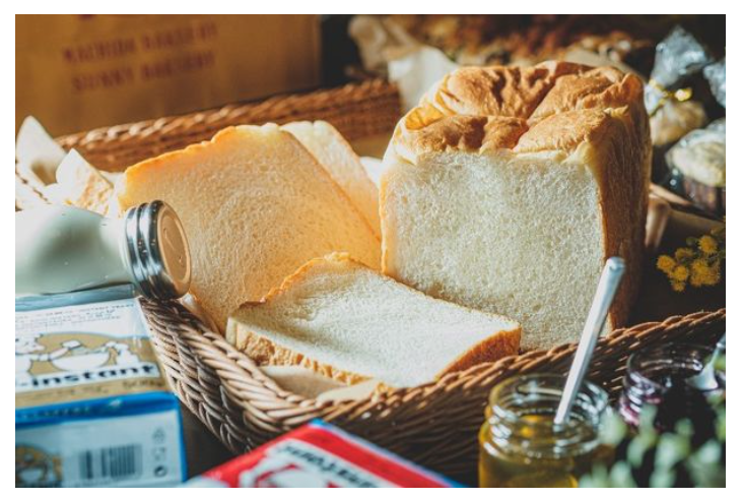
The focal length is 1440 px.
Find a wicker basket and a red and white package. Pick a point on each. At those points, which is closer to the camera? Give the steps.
Wicker basket: at (377, 417), depth ≈ 63.8 cm
Red and white package: at (319, 463), depth ≈ 57.5 cm
Depths: 57.5 < 63.8
Closer to the camera: red and white package
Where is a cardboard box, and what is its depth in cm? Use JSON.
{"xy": [155, 66], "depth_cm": 129.5}
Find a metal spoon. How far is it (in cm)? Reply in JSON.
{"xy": [591, 334], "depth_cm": 59.4}
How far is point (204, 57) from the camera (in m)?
1.320
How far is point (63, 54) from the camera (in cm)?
124.4
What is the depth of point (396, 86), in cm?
118.0
